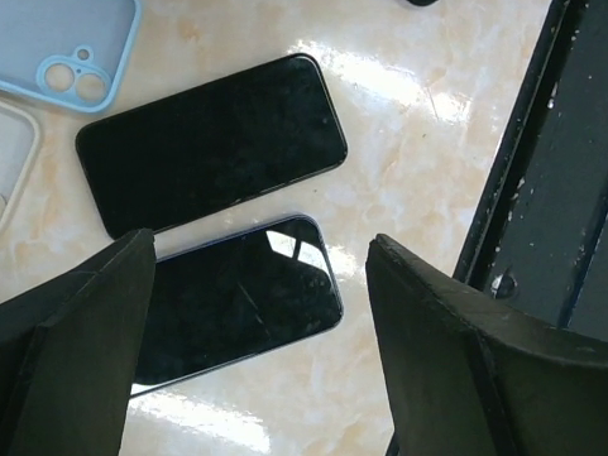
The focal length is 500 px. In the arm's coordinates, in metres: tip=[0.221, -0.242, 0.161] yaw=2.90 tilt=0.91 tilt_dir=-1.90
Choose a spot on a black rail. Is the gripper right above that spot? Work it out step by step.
Black rail: at (589, 133)
Going straight down, the gripper lands at: (235, 225)
Error right in the image ≈ 0.232 m
Error up in the image ≈ 0.057 m
Image right, in the arm's axes = (cos(yaw), sin(yaw)) = (cos(2.90), sin(2.90)) = (-0.971, 0.239)
Image up, in the arm's axes = (-sin(yaw), cos(yaw)) = (-0.239, -0.971)
Move = error right · image right + error up · image up = 0.232 · (-0.971, 0.239) + 0.057 · (-0.239, -0.971) = (-0.239, 0.000) m
New position = tip + move = (0.221, -0.242) + (-0.239, 0.000) = (-0.018, -0.242) m
Distance to move = √((-0.239)² + 0.000²) = 0.239 m
Lined up (within 0.02 m)? 0.239 ≥ 0.02, so no
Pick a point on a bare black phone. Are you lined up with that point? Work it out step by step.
Bare black phone: at (211, 144)
Going straight down, the gripper lands at: (235, 225)
Error right in the image ≈ -0.014 m
Error up in the image ≈ 0.047 m
Image right, in the arm's axes = (cos(yaw), sin(yaw)) = (cos(2.90), sin(2.90)) = (-0.971, 0.239)
Image up, in the arm's axes = (-sin(yaw), cos(yaw)) = (-0.239, -0.971)
Move = error right · image right + error up · image up = -0.014 · (-0.971, 0.239) + 0.047 · (-0.239, -0.971) = (0.002, -0.049) m
New position = tip + move = (0.221, -0.242) + (0.002, -0.049) = (0.223, -0.291) m
Distance to move = √(0.002² + (-0.049)²) = 0.049 m
Lined up (within 0.02 m)? 0.049 ≥ 0.02, so no
